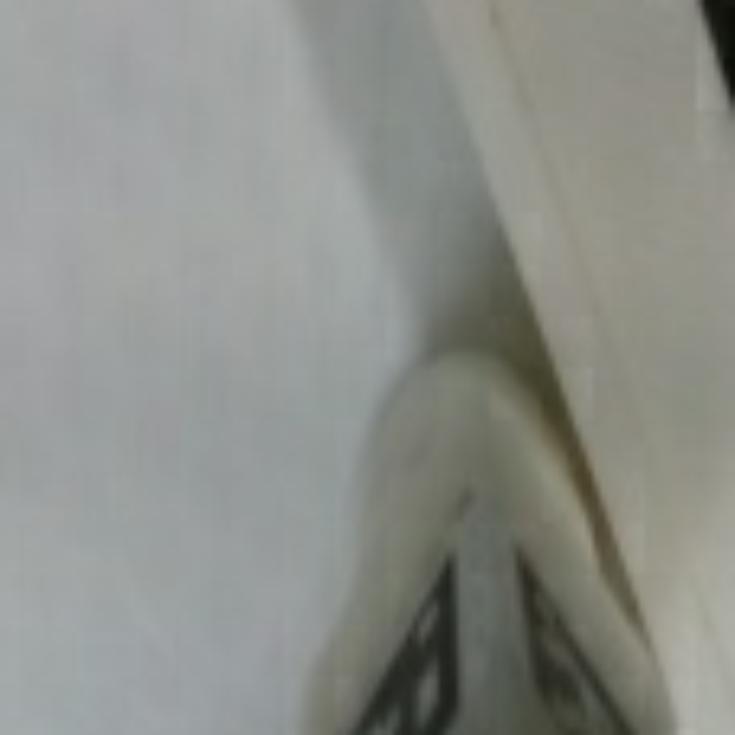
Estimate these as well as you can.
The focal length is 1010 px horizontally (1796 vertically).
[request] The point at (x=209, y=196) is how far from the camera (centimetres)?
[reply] The camera is 14.4 centimetres from the point at (x=209, y=196).
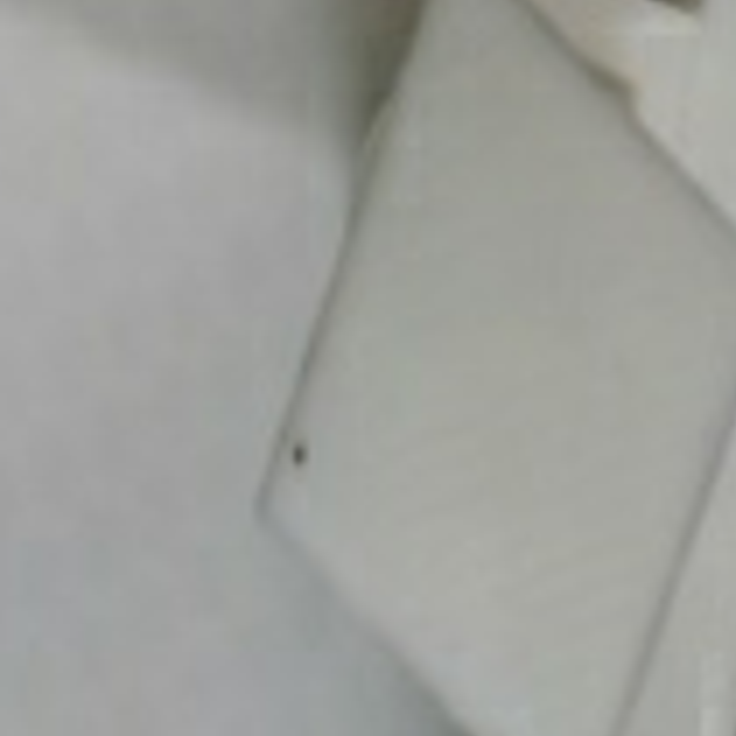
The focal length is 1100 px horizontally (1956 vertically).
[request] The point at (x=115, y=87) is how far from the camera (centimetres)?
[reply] The camera is 17.3 centimetres from the point at (x=115, y=87).
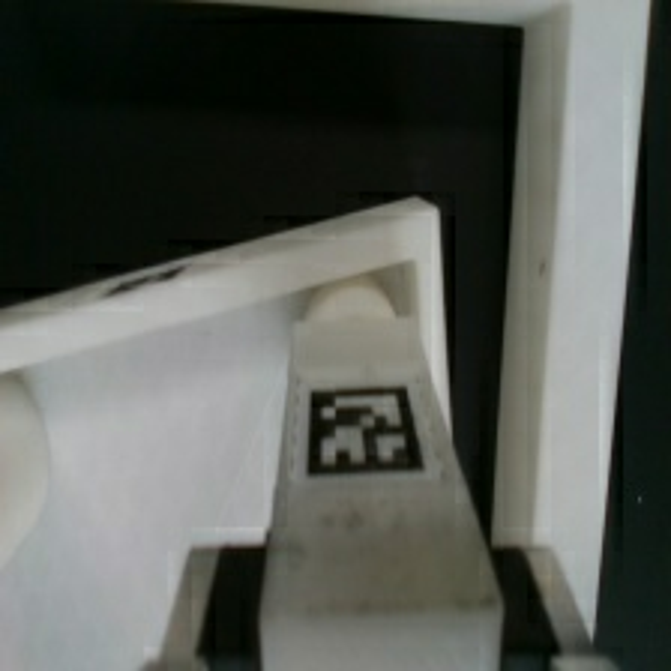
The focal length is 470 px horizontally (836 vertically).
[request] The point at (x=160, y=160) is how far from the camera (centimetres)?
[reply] The camera is 14.1 centimetres from the point at (x=160, y=160).
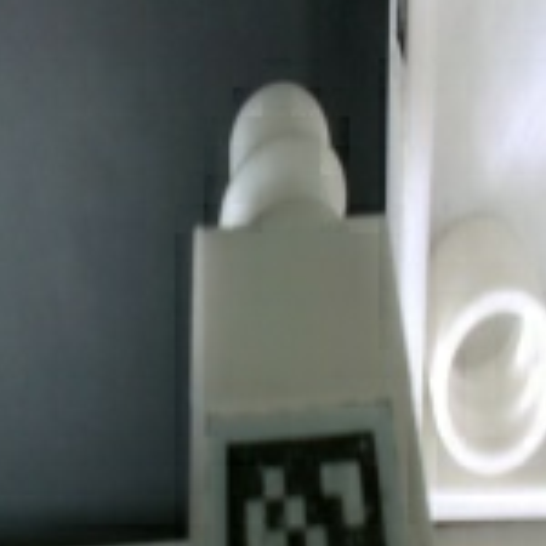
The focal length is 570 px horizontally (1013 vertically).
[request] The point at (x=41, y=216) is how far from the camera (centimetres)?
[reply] The camera is 18.0 centimetres from the point at (x=41, y=216).
